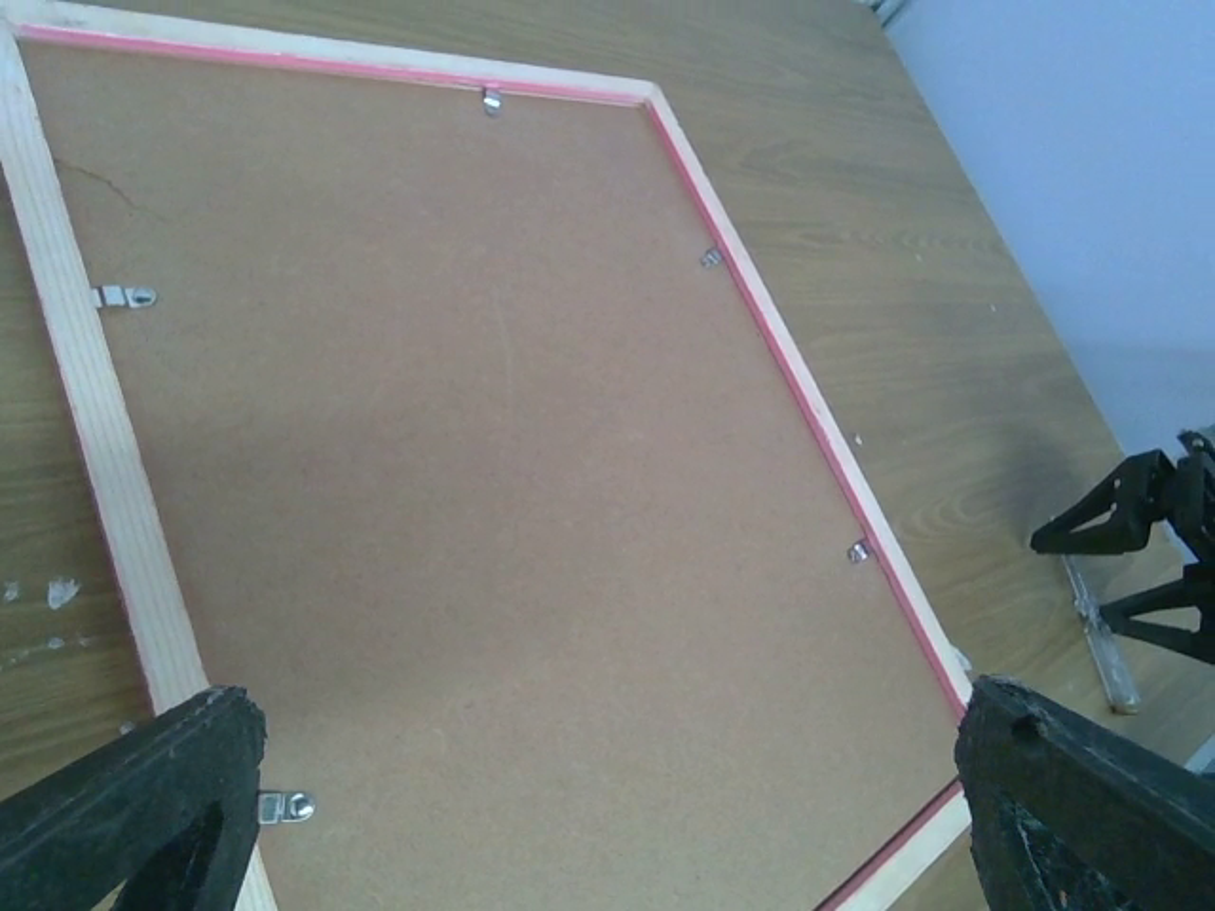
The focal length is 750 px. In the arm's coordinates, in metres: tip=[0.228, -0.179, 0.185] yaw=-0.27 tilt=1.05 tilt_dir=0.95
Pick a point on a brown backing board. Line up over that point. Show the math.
Brown backing board: pixel (513, 530)
Going straight down, the gripper lands at: (325, 816)
Gap right in the image ≈ 0.055 m
Gap up in the image ≈ 0.106 m
Image right, in the arm's axes = (cos(yaw), sin(yaw)) = (cos(-0.27), sin(-0.27)) = (0.964, -0.267)
Image up, in the arm's axes = (-sin(yaw), cos(yaw)) = (0.267, 0.964)
Move = gap right · image right + gap up · image up = 0.055 · (0.964, -0.267) + 0.106 · (0.267, 0.964) = (0.081, 0.087) m
Target = tip + move = (0.228, -0.179) + (0.081, 0.087) = (0.309, -0.092) m
Length of the move = √(0.081² + 0.087²) = 0.119 m
Lined up already (within 0.02 m)? 0.119 ≥ 0.02, so no
